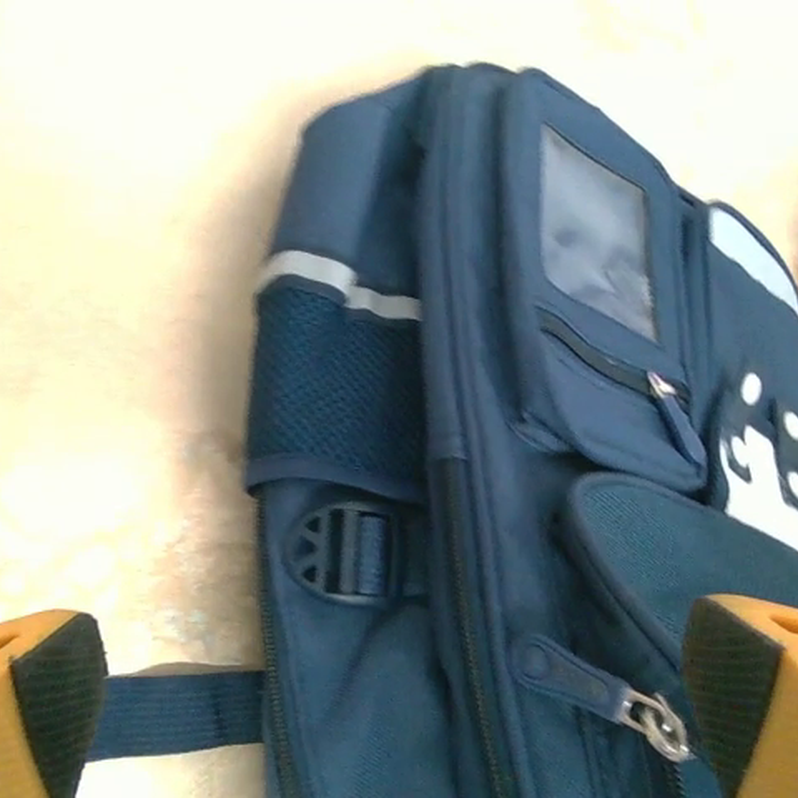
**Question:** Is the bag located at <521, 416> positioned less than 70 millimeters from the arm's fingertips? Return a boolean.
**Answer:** False

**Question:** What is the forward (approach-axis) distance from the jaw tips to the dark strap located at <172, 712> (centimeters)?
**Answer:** 8 centimeters in the pointing direction.

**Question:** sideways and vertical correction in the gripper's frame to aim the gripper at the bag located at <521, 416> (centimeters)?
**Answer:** It's 5 centimeters to the right and 3 centimeters down.

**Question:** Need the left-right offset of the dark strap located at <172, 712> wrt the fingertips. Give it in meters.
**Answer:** It's 0.07 meters to the left.

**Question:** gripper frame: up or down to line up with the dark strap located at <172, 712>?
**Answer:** Go down.

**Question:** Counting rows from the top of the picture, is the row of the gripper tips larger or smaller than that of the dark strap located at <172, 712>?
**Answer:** The row number is smaller for the gripper tips.

